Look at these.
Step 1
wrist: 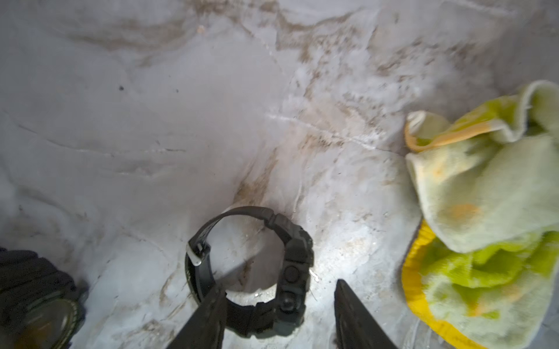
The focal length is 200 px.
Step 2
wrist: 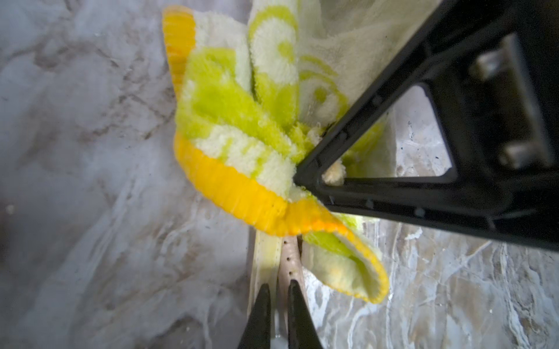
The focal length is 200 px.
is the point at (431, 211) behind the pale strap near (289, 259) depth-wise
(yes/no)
No.
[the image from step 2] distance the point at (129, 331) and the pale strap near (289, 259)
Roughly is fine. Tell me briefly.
Straight line: 3 inches.
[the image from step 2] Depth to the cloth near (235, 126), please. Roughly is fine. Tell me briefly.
3 inches.
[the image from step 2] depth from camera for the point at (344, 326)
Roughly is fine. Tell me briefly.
Around 4 inches.
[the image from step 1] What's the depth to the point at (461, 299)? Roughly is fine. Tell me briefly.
Maybe 6 inches.
